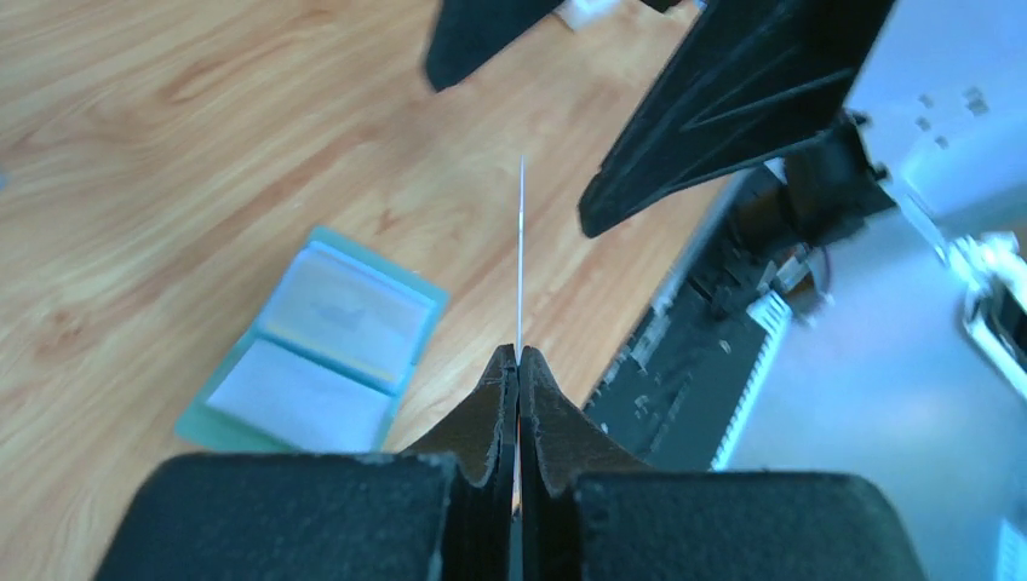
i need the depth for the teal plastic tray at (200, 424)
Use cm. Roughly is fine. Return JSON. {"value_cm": 27}
